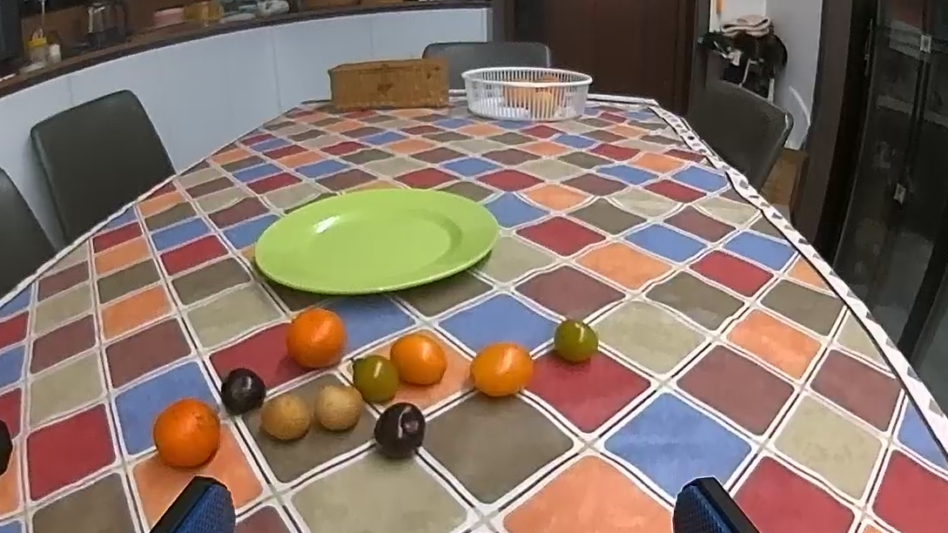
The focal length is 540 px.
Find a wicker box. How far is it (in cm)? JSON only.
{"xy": [395, 84], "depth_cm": 105.5}
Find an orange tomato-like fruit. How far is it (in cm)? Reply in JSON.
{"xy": [187, 426], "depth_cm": 25.8}
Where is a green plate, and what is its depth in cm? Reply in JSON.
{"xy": [376, 241], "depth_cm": 49.6}
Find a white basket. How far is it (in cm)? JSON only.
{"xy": [497, 91], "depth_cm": 94.1}
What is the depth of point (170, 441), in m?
0.254
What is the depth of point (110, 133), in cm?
104.7
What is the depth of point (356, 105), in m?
1.084
